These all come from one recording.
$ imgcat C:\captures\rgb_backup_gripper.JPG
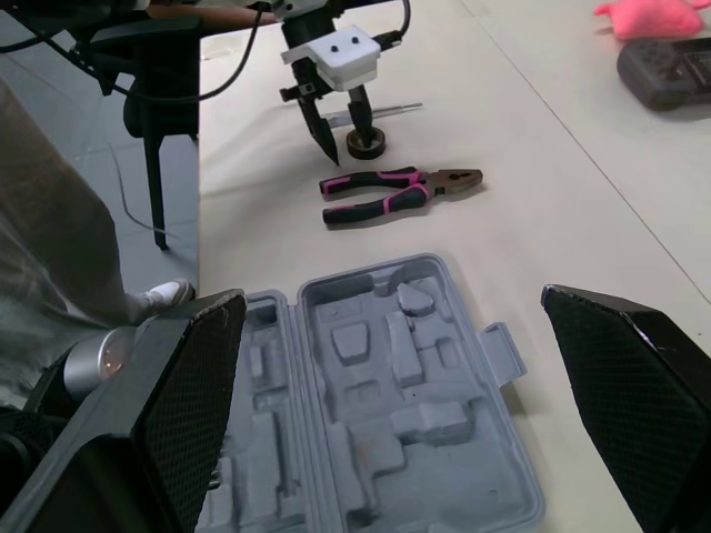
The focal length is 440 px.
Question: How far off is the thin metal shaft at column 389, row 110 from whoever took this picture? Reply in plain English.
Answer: Somewhere near 0.49 m.

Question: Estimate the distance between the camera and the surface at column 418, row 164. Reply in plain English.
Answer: That's 0.44 m.

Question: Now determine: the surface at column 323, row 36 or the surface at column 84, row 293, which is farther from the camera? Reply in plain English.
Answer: That's the surface at column 84, row 293.

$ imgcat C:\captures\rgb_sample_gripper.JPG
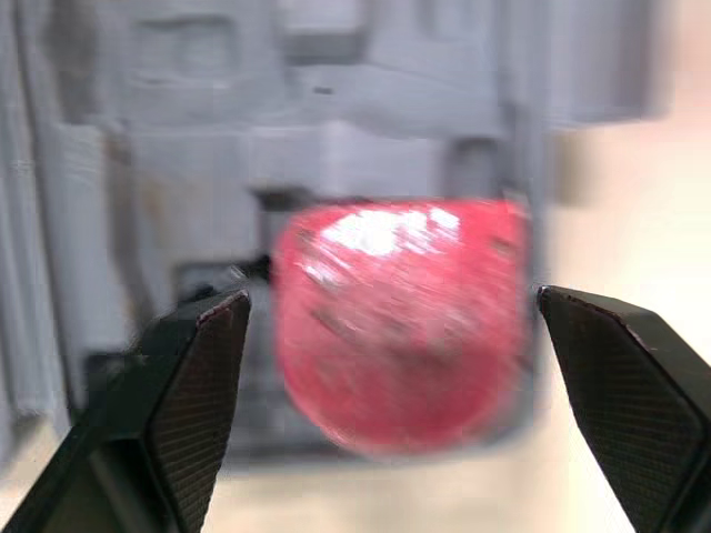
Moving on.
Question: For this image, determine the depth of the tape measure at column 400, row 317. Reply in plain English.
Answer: It's roughly 0.09 m from the lens.

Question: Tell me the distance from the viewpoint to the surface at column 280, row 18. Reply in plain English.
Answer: The camera is 0.11 m from the surface at column 280, row 18.

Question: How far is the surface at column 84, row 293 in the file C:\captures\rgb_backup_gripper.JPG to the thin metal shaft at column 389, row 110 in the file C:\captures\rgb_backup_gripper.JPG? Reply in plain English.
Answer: Somewhere around 0.67 m.

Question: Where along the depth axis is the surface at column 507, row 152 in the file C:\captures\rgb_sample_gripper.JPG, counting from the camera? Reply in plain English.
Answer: Depth: 0.11 m.

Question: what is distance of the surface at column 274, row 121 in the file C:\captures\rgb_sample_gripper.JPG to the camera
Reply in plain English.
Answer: Close to 0.11 m.

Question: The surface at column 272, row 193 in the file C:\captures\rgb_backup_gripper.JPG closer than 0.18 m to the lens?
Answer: nope

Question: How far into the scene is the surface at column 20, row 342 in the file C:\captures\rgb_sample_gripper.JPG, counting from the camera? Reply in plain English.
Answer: Around 0.10 m.

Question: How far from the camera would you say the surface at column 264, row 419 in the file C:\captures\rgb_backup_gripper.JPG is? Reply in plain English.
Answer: Its depth is about 0.29 m.

